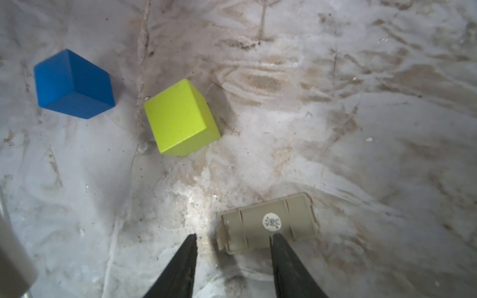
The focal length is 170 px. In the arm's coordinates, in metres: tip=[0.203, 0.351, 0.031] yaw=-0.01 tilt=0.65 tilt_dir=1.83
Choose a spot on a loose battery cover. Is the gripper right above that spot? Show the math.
Loose battery cover: pixel (268, 224)
Going straight down, the gripper lands at: (236, 235)
Gap right in the picture ≈ 0.020 m
Gap up in the picture ≈ 0.007 m
Picture right, in the arm's axes = (cos(yaw), sin(yaw)) = (cos(-0.01), sin(-0.01)) = (1.000, -0.010)
Picture up, in the arm's axes = (-sin(yaw), cos(yaw)) = (0.010, 1.000)
Move = gap right × picture right + gap up × picture up = 0.020 × (1.000, -0.010) + 0.007 × (0.010, 1.000) = (0.020, 0.007) m
New position = tip + move = (0.203, 0.351) + (0.020, 0.007) = (0.223, 0.358) m
Distance to move = √(0.020² + 0.007²) = 0.021 m
Lined up (within 0.02 m)? 0.021 ≥ 0.02, so no
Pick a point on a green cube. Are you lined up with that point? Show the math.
Green cube: pixel (180, 116)
Going straight down, the gripper lands at: (236, 235)
Gap right in the picture ≈ -0.025 m
Gap up in the picture ≈ 0.065 m
Picture right, in the arm's axes = (cos(yaw), sin(yaw)) = (cos(-0.01), sin(-0.01)) = (1.000, -0.010)
Picture up, in the arm's axes = (-sin(yaw), cos(yaw)) = (0.010, 1.000)
Move = gap right × picture right + gap up × picture up = -0.025 × (1.000, -0.010) + 0.065 × (0.010, 1.000) = (-0.024, 0.065) m
New position = tip + move = (0.203, 0.351) + (-0.024, 0.065) = (0.179, 0.416) m
Distance to move = √((-0.024)² + 0.065²) = 0.069 m
Lined up (within 0.02 m)? 0.069 ≥ 0.02, so no
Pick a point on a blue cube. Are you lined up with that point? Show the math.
Blue cube: pixel (73, 84)
Going straight down, the gripper lands at: (236, 235)
Gap right in the picture ≈ -0.100 m
Gap up in the picture ≈ 0.090 m
Picture right, in the arm's axes = (cos(yaw), sin(yaw)) = (cos(-0.01), sin(-0.01)) = (1.000, -0.010)
Picture up, in the arm's axes = (-sin(yaw), cos(yaw)) = (0.010, 1.000)
Move = gap right × picture right + gap up × picture up = -0.100 × (1.000, -0.010) + 0.090 × (0.010, 1.000) = (-0.099, 0.091) m
New position = tip + move = (0.203, 0.351) + (-0.099, 0.091) = (0.104, 0.442) m
Distance to move = √((-0.099)² + 0.091²) = 0.134 m
Lined up (within 0.02 m)? 0.134 ≥ 0.02, so no
